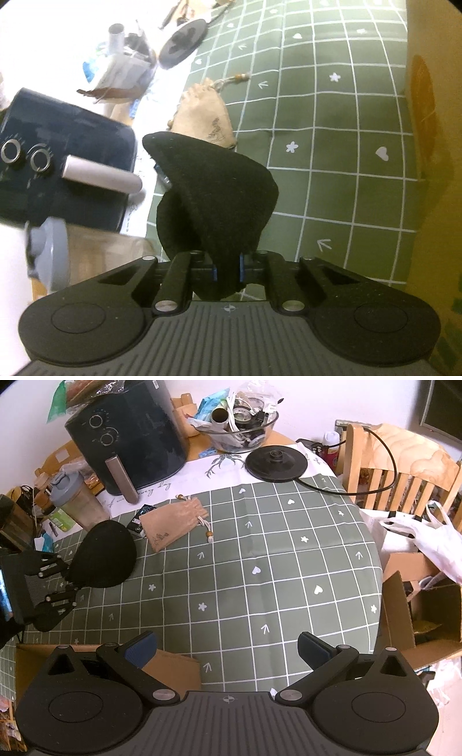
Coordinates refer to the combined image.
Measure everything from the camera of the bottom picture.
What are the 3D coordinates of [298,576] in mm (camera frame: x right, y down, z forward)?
(115, -8, 345)

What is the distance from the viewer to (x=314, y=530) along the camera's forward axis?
14.76 inches

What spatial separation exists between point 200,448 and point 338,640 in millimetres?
604

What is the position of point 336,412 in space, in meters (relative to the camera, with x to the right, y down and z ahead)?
(0.422, -0.660, 0.575)

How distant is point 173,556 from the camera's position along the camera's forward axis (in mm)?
404

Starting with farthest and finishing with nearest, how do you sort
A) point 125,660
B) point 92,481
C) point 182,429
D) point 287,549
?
point 92,481
point 182,429
point 287,549
point 125,660

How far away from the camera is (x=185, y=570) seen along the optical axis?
0.387 m

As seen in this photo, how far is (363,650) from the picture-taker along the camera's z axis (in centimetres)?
27.8

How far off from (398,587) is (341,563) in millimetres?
161

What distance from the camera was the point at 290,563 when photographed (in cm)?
35.7

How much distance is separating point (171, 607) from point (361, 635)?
318mm

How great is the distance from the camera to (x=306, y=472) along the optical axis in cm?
43.7

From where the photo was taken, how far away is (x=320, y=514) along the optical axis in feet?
1.266

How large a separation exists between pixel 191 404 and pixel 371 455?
55.4 centimetres

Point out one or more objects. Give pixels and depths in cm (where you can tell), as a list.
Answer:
- wooden chair (398, 467)
- dark air fryer (127, 438): 36.2 cm
- lidded shaker bottle (76, 501): 36.3 cm
- green checked tablecloth (260, 554): 37.4 cm
- tan drawstring pouch (173, 522): 40.7 cm

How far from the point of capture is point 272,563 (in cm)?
36.2

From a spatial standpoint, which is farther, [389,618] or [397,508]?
[397,508]
